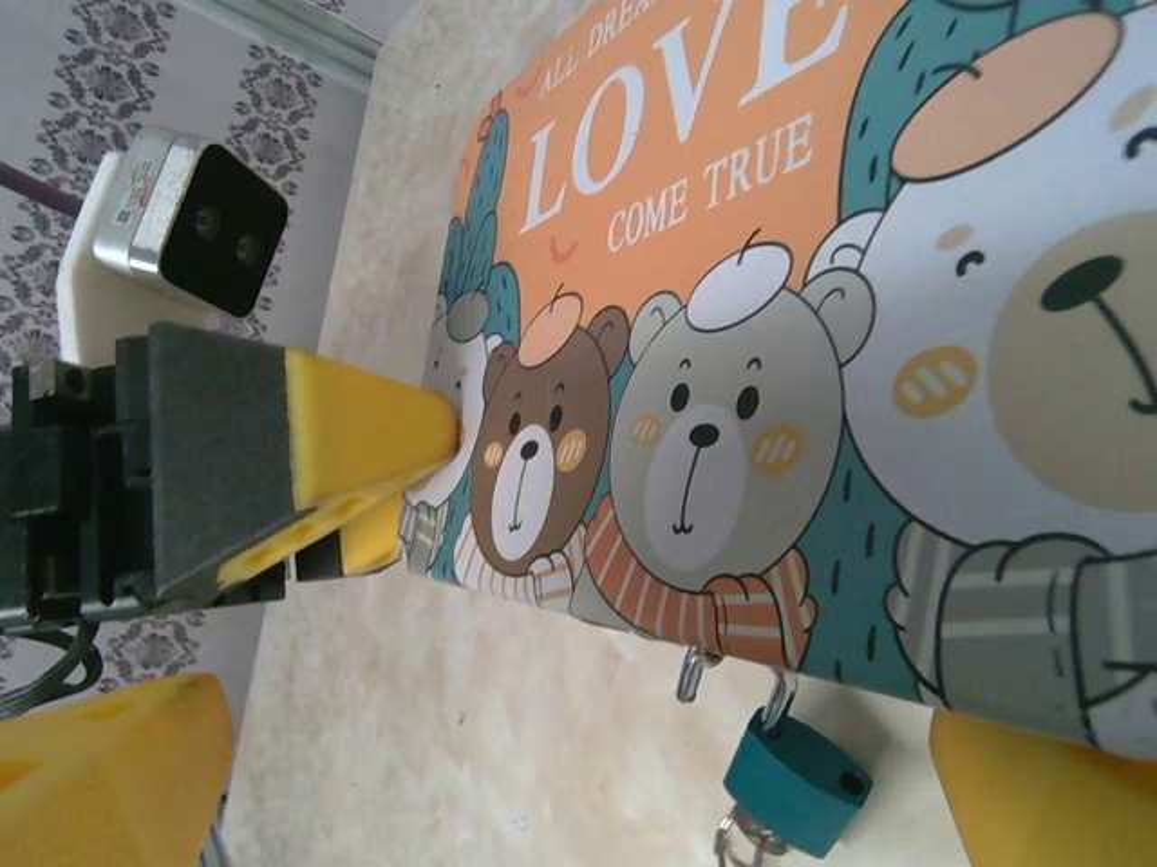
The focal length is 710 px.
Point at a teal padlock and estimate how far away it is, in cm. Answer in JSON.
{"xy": [792, 781], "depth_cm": 13.3}
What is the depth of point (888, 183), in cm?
8.2
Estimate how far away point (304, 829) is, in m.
0.412
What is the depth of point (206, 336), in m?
0.150
